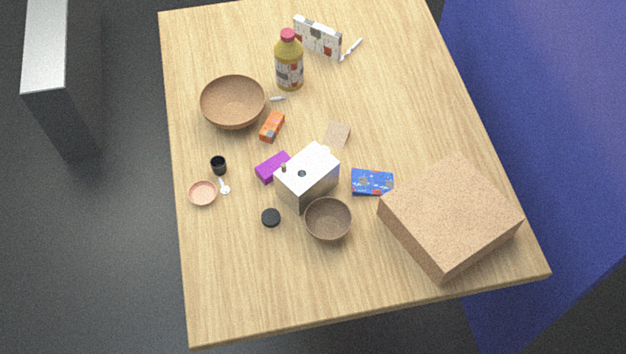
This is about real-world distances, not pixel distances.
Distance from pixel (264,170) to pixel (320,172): 0.128 meters
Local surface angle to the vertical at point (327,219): 89°
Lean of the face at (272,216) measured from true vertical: 90°
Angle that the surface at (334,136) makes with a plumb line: 58°
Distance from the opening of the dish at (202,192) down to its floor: 0.008 meters
